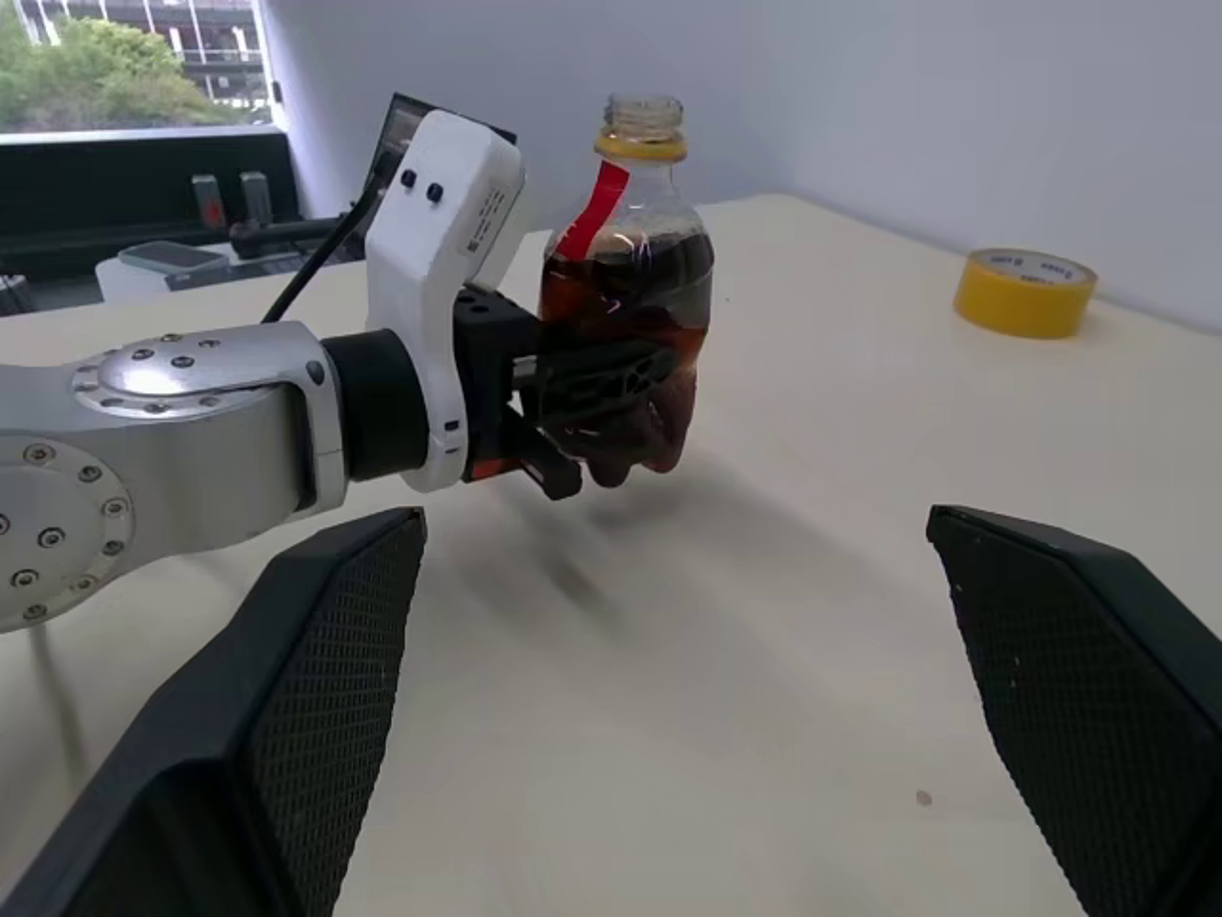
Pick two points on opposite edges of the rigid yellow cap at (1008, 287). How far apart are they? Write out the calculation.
True size: about 9.0 cm
Edges: (965, 274), (1083, 311)
Size in the image = sqrt((1083 - 965)^2 + (311 - 274)^2) = 124 px
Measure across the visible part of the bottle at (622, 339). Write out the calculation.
True size: about 16.0 cm
Edges: (611, 486), (641, 96)
Size in the image = sqrt((641 - 611)^2 + (486 - 96)^2) = 391 px
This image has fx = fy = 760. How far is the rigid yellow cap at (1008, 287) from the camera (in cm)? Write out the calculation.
Distance from the camera = focal length * true size / size in the image = 760 * 9.0 / 124 = 55.2 cm
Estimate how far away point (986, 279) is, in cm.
57.1
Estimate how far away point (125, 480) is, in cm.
20.7
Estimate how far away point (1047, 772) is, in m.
0.077
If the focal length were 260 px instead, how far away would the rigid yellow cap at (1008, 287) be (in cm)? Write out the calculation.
Distance from the camera = focal length * true size / size in the image = 260 * 9.0 / 124 = 18.9 cm
